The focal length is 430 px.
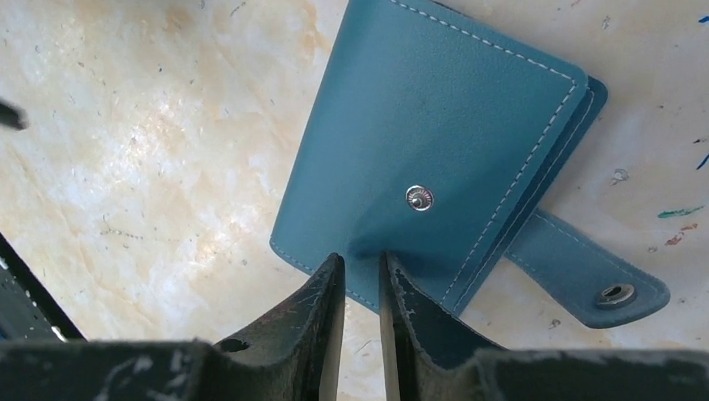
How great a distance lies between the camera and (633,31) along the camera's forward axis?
0.113 metres

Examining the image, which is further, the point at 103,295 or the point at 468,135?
the point at 103,295

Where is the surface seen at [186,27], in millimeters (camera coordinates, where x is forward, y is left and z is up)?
(173, 66, 68)

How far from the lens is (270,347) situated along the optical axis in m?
0.073

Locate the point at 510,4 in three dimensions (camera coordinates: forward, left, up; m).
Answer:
(0.123, -0.046, 0.057)

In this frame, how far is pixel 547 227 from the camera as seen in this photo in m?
0.134

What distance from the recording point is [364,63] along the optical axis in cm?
12.7

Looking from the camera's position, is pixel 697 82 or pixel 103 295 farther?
pixel 103 295

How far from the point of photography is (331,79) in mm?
134

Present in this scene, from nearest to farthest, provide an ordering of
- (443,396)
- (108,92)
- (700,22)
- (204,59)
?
(443,396), (700,22), (204,59), (108,92)

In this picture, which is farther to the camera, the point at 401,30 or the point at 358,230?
the point at 358,230

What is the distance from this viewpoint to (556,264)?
0.129 meters

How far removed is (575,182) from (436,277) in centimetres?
5.3

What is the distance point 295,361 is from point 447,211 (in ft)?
0.266

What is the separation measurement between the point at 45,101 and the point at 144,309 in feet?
0.391

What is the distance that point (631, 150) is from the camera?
0.402 ft

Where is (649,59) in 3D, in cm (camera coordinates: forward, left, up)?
(11.4, -8.1, 3.9)

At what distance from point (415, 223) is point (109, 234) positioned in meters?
0.181

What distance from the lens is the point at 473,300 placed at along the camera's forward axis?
16.0cm

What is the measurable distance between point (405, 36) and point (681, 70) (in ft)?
0.246

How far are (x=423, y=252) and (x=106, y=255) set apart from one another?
19.1 cm

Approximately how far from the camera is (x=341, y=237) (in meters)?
0.152

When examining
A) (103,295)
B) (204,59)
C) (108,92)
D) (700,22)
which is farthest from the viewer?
(103,295)
